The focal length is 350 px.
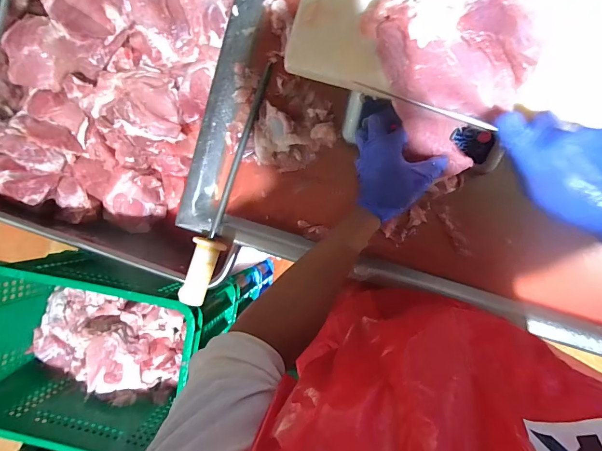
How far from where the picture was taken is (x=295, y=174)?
22.14 inches

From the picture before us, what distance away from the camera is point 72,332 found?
35.49 inches

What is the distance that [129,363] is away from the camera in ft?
2.822

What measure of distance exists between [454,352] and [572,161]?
192mm

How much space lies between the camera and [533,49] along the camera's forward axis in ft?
1.120

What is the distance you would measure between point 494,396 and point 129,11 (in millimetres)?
976

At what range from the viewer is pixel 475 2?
0.330m

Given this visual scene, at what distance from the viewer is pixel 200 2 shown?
0.778m

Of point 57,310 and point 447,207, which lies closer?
point 447,207

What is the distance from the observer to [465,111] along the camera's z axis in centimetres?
36.8

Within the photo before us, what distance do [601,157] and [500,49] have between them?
0.137m

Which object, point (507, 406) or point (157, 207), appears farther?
point (157, 207)

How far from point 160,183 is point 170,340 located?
1.392ft

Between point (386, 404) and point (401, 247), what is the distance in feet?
1.154

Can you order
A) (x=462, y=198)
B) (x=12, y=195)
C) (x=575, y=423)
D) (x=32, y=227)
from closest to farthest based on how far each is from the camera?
1. (x=575, y=423)
2. (x=462, y=198)
3. (x=32, y=227)
4. (x=12, y=195)

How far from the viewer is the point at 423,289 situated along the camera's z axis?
49.2cm

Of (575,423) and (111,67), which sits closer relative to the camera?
(575,423)

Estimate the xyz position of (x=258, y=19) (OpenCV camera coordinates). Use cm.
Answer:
(-6.7, -32.4, 55.4)

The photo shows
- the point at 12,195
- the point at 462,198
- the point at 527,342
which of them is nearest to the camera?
the point at 527,342

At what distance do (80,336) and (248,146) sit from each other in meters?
0.692

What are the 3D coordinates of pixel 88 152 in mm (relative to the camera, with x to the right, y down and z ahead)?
(-537, -184, 893)

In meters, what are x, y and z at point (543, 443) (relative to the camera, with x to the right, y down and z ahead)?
(0.139, 0.125, 0.197)

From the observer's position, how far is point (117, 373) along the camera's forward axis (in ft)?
2.802
